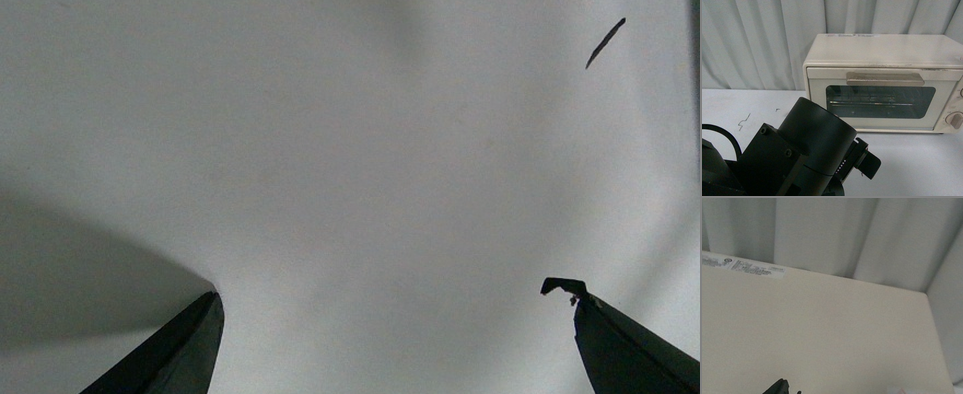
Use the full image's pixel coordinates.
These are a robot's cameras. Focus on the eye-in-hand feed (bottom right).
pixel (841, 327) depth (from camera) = 26.7 cm
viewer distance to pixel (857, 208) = 29.1 cm
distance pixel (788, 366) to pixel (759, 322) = 6.0 cm
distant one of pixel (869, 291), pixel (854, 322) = pixel (869, 291)
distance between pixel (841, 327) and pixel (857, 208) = 12.8 cm
